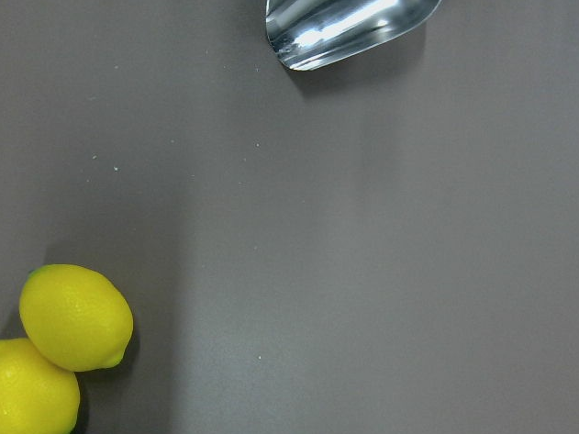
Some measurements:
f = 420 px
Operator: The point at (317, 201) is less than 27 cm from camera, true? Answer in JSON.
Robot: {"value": false}
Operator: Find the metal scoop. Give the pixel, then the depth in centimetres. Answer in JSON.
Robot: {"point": [345, 31], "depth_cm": 34}
